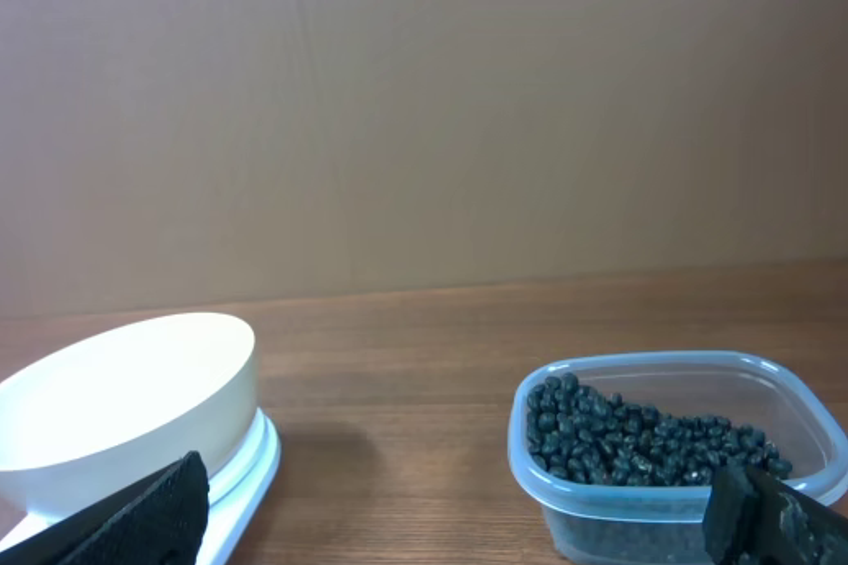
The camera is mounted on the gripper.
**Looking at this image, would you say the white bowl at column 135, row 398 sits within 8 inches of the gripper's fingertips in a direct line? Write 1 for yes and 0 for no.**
0

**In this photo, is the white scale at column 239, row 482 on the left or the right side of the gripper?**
left

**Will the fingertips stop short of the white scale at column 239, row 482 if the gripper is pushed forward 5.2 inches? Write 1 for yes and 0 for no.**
1

